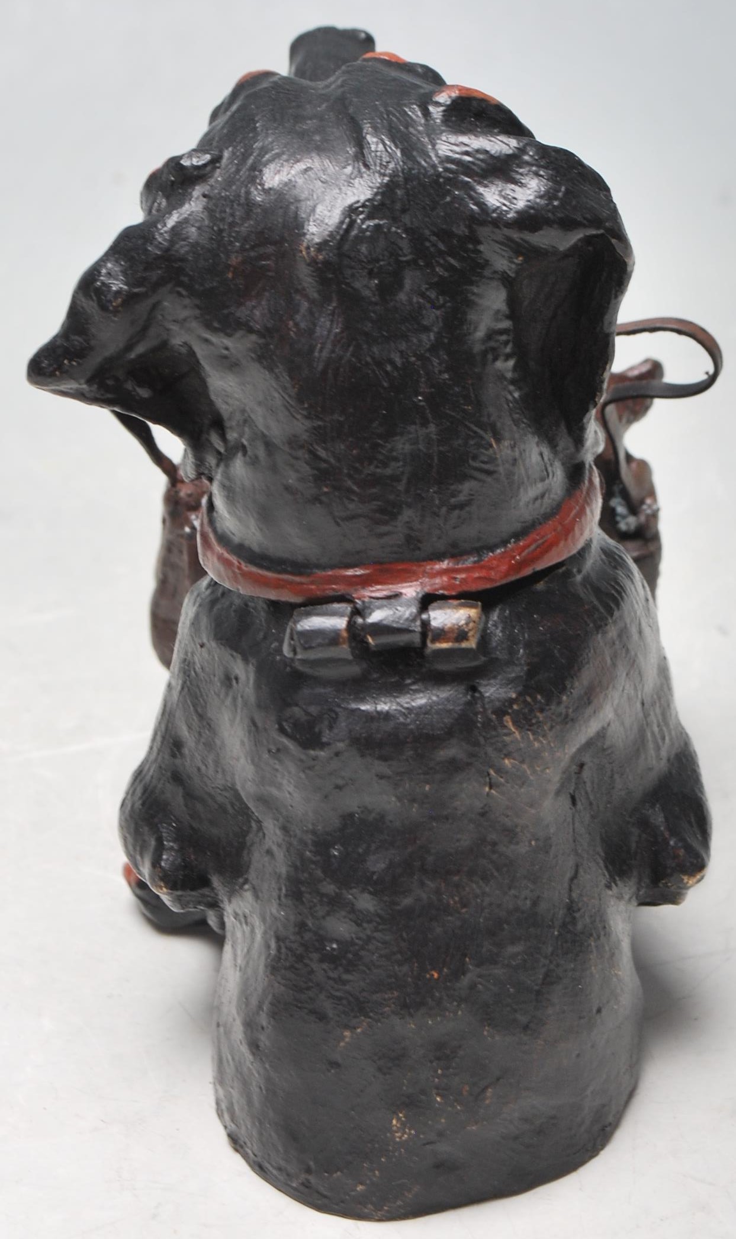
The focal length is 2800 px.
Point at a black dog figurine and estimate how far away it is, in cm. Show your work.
Location: (394, 628)
Endpoints: (325, 30), (455, 1201)
Size in pixels = sqrt((455 - 325)**2 + (1201 - 30)**2) = 1178 px
Actual size ~ 17.0 cm
Distance = focal length * actual size / size in pixels = 2800 * 17.0 / 1178 = 40.4 cm
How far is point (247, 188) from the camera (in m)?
0.386
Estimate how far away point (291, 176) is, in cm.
38.5
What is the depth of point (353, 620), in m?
0.396
